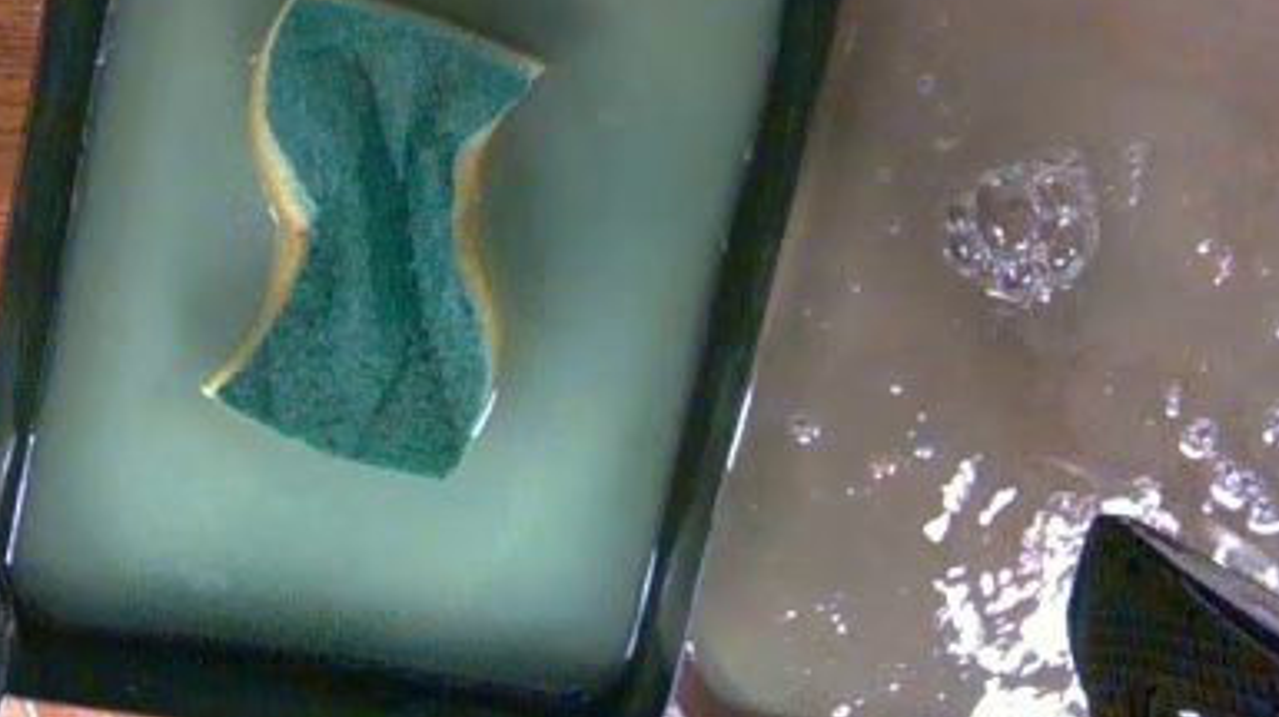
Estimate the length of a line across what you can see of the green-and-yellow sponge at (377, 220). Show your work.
Physical size ≈ 11.6 cm
Edge pixels: (337, 455), (414, 10)
Size in the image = √((414 − 337)² + (455 − 10)²) = 452 px
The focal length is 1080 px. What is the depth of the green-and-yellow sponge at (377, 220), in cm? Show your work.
Depth = focal length × physical size / size in the image = 1080 × 11.6 / 452 = 27.7 cm
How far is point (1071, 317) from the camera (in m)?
0.328
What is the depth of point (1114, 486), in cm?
33.5
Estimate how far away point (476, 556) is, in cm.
31.2
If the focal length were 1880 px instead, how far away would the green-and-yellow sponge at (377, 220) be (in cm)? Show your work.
Depth = focal length × physical size / size in the image = 1880 × 11.6 / 452 = 48.2 cm
